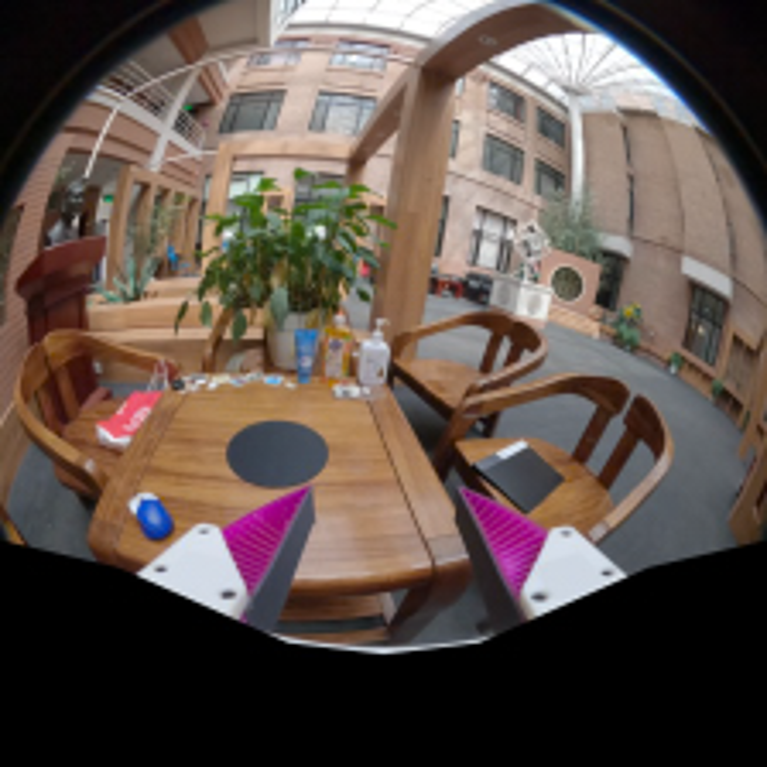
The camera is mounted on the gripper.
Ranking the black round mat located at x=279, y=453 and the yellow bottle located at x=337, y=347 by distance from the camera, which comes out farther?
The yellow bottle
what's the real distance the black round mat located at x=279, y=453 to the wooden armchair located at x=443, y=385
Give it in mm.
971 millimetres
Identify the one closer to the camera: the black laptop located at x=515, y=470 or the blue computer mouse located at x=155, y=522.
The blue computer mouse
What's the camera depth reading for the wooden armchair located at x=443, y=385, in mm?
1394 millimetres
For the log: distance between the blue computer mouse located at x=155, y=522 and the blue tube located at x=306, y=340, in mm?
622 millimetres
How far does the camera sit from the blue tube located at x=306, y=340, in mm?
822 millimetres
